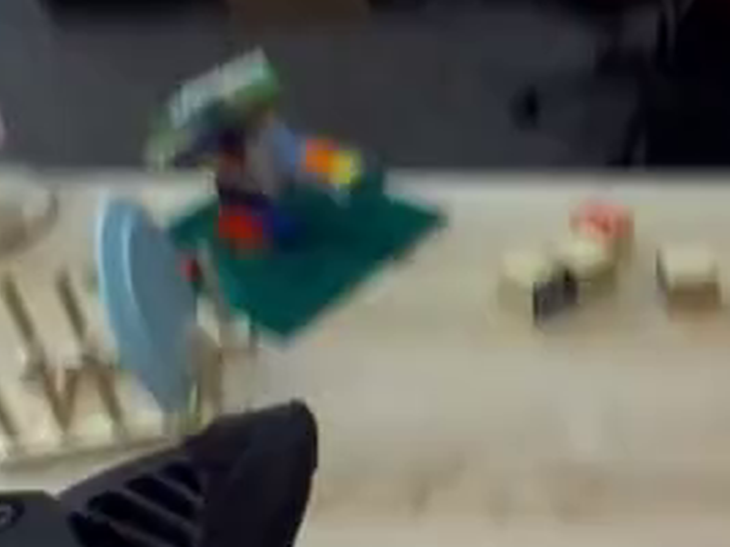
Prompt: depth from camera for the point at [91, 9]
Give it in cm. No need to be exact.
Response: Close to 351 centimetres.

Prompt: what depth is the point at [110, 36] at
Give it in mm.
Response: Depth: 3328 millimetres.

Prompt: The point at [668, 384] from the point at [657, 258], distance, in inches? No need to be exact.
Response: It's about 3 inches.

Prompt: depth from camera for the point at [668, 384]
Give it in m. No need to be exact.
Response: Its depth is about 0.52 metres.

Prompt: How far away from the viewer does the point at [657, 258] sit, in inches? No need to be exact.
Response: About 22 inches.

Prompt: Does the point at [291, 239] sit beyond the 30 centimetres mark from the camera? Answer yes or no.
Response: Yes.

